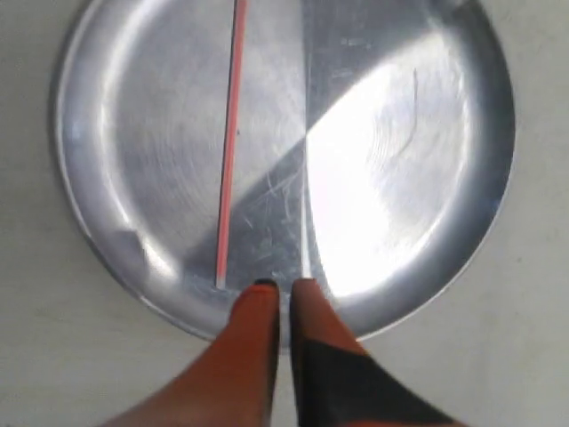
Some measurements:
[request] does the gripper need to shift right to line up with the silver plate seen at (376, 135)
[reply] Yep.
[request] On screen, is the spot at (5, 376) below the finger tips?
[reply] Yep.
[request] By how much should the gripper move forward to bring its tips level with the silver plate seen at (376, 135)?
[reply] 13.6 centimetres forward.
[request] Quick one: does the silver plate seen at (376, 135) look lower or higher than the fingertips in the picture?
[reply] Higher.
